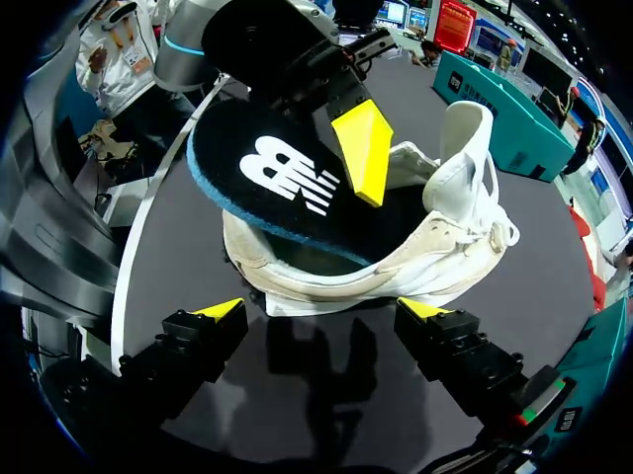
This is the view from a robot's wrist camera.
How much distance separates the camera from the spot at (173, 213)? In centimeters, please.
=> 24.0 centimeters
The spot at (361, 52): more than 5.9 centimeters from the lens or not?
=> yes
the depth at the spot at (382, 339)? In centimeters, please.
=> 16.9 centimeters
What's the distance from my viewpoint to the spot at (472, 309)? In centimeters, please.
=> 17.6 centimeters
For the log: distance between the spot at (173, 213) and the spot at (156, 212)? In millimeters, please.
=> 38 millimeters
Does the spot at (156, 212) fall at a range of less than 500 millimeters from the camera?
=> yes
